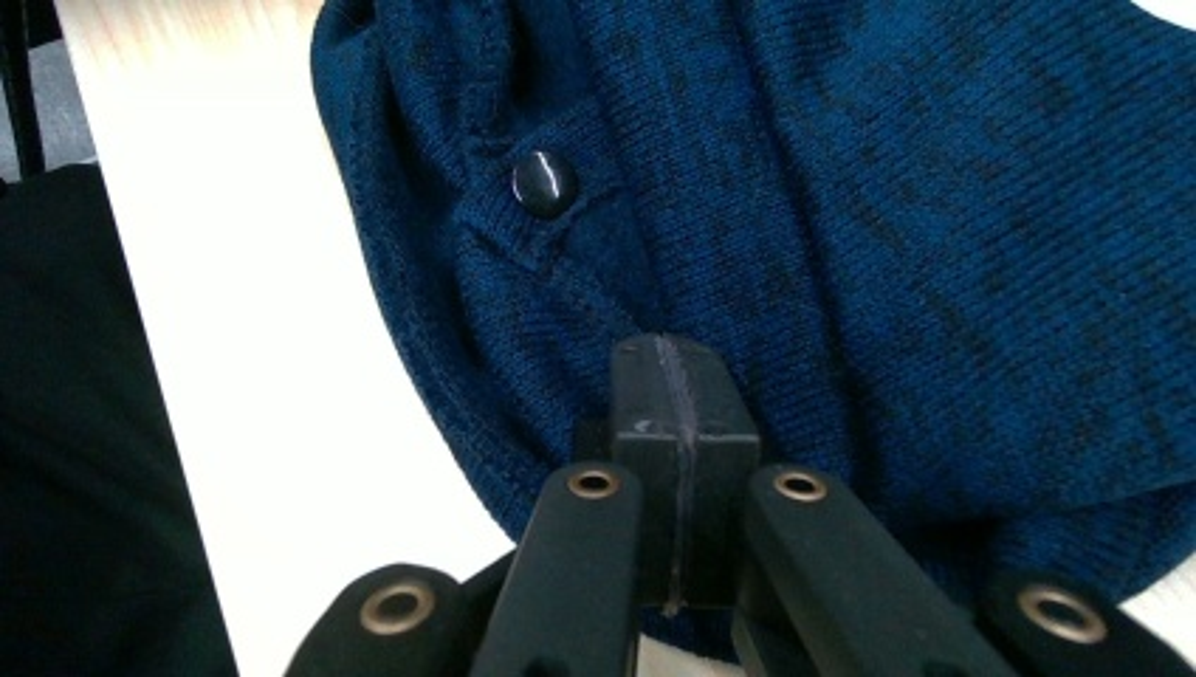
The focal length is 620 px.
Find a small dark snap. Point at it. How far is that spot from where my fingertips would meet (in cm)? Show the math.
Where the fingertips would meet: pixel (645, 373), depth ≈ 11.2 cm
Small dark snap: pixel (542, 176), depth ≈ 12.5 cm
Ahead = object depth - fingertip depth = 12.5 - 11.2 = 1.3 cm
Right of the fingertips ≈ -2.0 cm
Down from the fingertips ≈ -3.9 cm
Total distance = √(ahead² + right² + down²) = √(1.3² + (-2.0)² + (-3.9)²) = 4.6 cm
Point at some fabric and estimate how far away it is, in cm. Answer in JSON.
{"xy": [887, 204], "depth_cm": 10.3}
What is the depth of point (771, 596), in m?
0.068
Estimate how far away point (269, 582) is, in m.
0.117
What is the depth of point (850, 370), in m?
0.097
